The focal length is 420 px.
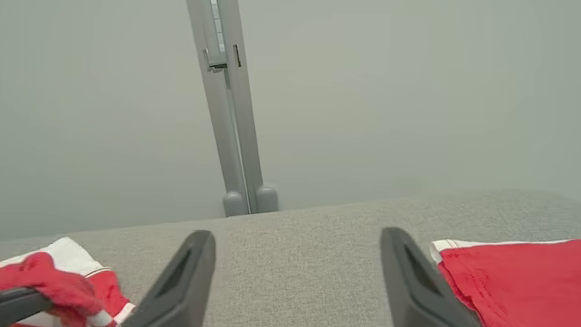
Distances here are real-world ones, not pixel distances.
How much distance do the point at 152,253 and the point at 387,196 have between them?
19.51 inches

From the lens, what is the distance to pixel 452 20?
0.663 meters

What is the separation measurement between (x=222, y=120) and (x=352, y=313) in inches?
18.66

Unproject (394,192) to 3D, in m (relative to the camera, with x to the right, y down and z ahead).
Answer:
(0.195, 0.054, 0.779)

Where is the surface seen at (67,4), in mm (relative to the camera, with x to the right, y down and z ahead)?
(-327, -233, 622)

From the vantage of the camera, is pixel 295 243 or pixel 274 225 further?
pixel 274 225

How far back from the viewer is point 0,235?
30.04 inches

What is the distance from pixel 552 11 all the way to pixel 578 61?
0.324ft

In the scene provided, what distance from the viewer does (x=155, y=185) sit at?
745 millimetres

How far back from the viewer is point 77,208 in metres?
0.752

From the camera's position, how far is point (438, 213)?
429 mm

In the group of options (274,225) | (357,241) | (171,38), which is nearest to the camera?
(357,241)

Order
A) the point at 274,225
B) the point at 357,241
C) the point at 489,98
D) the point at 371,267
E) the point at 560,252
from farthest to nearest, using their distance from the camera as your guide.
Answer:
the point at 489,98, the point at 274,225, the point at 357,241, the point at 371,267, the point at 560,252

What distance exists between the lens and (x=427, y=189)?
77.8 centimetres

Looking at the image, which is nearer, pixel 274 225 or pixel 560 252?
pixel 560 252

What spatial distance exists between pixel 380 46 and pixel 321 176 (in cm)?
23.8

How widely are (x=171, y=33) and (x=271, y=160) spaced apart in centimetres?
26.2

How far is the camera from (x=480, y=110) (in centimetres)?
72.1

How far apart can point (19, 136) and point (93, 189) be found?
14.6 centimetres

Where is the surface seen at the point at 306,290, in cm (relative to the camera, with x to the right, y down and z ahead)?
(1.3, 10.3, 33.0)

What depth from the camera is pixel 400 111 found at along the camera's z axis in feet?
2.353

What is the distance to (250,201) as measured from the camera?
2.539ft
